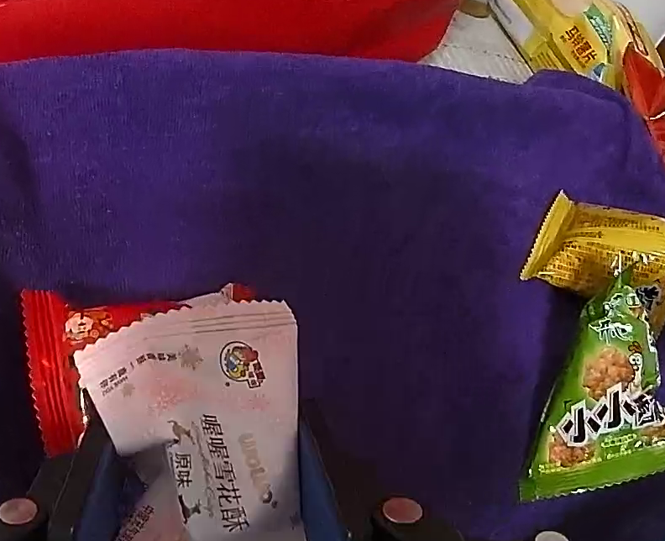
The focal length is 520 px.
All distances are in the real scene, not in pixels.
est. distance the point at 263,442 to the point at 478,171 ... 17 cm
measured depth of the point at 243,441 ... 10 cm
the point at 170,64 to the point at 582,351 dist ... 18 cm
estimated depth of the point at 299,187 ... 19 cm
the point at 436,228 depth from viewpoint ... 21 cm
